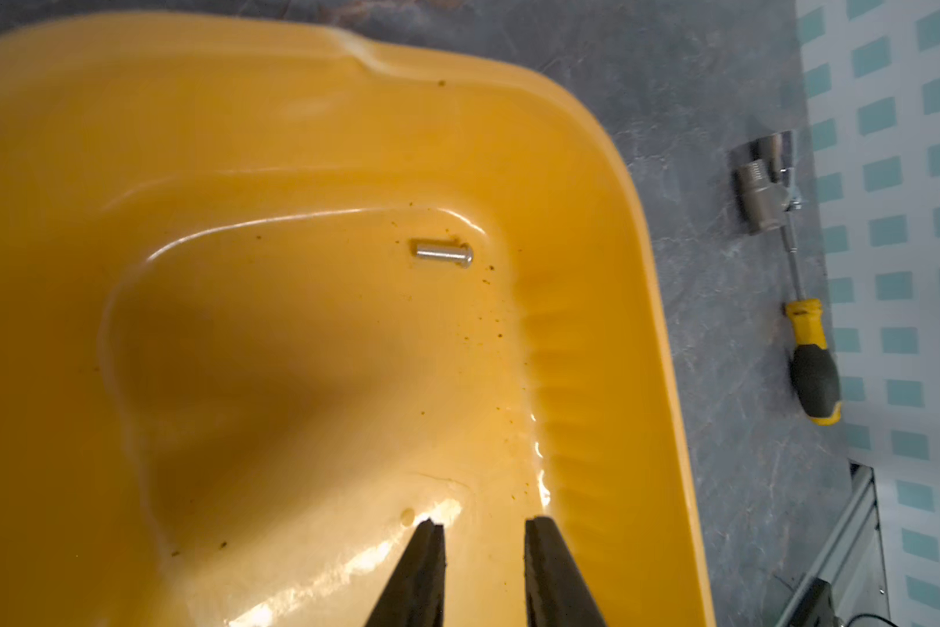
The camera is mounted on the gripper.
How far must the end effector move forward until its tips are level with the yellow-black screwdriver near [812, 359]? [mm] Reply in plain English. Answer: Moving straight along its axis, the tool tip reaches the level of the yellow-black screwdriver near [812, 359] after 231 millimetres.
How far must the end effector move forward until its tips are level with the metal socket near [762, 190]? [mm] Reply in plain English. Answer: Moving straight along its axis, the tool tip reaches the level of the metal socket near [762, 190] after 252 millimetres.
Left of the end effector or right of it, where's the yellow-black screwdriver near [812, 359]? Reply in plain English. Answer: The yellow-black screwdriver near [812, 359] lies to the gripper's right.
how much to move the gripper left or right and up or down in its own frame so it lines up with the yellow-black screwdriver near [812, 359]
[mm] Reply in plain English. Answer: The alignment correction needed for the yellow-black screwdriver near [812, 359] in the gripper frame is 296 millimetres right and 93 millimetres down.
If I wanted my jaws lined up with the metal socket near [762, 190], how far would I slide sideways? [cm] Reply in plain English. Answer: The lateral shift required before the jaws line up with the metal socket near [762, 190] is 22.2 centimetres right.
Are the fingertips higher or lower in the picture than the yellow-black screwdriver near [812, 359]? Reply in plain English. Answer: The fingertips are lower in the picture.
